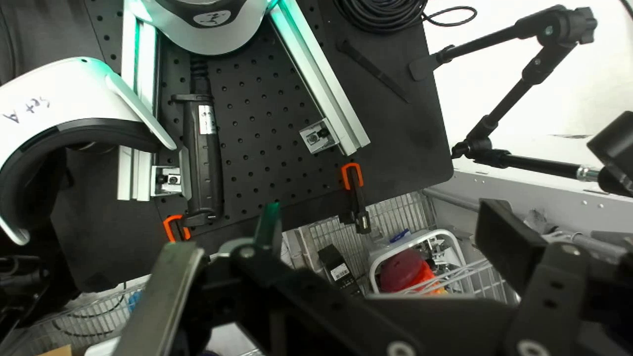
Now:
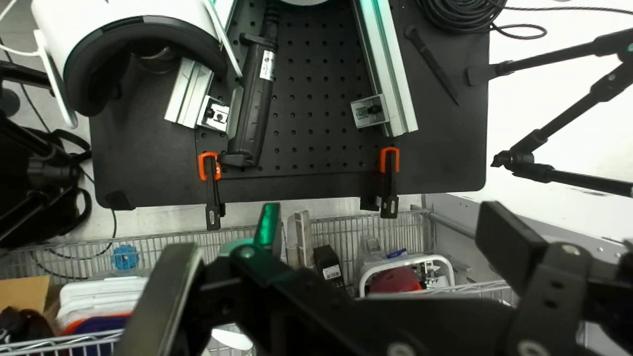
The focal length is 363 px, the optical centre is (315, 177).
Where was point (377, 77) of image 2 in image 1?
[317, 101]
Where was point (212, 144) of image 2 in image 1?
[174, 206]
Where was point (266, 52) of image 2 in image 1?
[201, 107]
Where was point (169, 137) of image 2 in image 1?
[132, 209]
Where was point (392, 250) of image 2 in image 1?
[395, 232]
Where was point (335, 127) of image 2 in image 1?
[290, 158]
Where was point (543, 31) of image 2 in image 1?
[473, 12]
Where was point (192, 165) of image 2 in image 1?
[161, 231]
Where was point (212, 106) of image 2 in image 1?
[163, 171]
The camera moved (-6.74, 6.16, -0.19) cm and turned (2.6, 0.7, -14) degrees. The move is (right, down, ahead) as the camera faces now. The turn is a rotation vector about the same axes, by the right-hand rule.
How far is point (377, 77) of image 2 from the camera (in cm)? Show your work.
In image 1: (317, 101)
Lens distortion: small
Corrected for the turn = (317, 101) rotated by (-2.6, -0.7, 14) degrees = (329, 120)
Shift in x = 329 - 377 = -48 px
Pixels from centre = 329 - 315 = 14 px
Depth = (focal length * move right - pixels from centre * move ahead) / shift = (363 * (-6.74) - 14 * (-0.19)) / (-48) = (-2446.62 - (-2.66)) / (-48) = -2443.96 / (-48) = 50.9 cm
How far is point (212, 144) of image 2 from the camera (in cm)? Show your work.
In image 1: (174, 206)
Lens distortion: small
Corrected for the turn = (174, 206) rotated by (-2.6, -0.7, 14) degrees = (164, 187)
Shift in x = 164 - 212 = -48 px
Pixels from centre = 164 - 315 = -151 px
Depth = (focal length * move right - pixels from centre * move ahead) / shift = (363 * (-6.74) - (-151) * (-0.19)) / (-48) = (-2446.62 - 28.69) / (-48) = -2475.31 / (-48) = 51.6 cm
